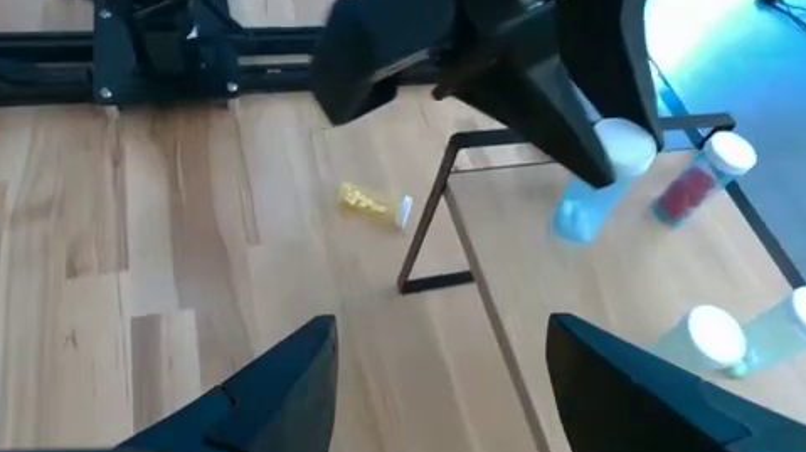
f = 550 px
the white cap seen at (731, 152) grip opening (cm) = 2.6
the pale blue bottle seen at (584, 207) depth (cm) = 30.0
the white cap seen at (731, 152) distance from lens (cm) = 29.8
